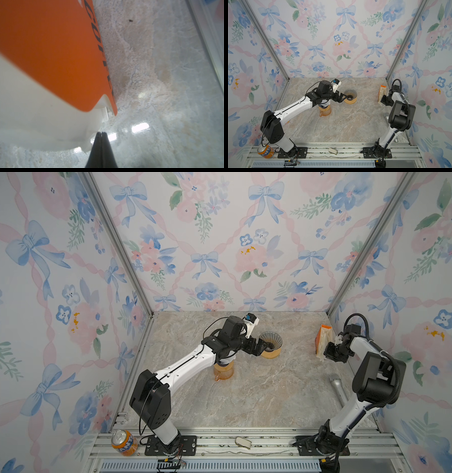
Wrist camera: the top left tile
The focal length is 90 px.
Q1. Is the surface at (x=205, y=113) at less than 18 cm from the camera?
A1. Yes

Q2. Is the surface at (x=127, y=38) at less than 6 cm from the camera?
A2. No

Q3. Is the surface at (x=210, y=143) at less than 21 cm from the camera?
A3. Yes

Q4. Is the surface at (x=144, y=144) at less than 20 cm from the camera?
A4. Yes

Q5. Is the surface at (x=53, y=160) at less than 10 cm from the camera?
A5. No

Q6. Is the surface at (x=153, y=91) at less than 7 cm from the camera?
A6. No

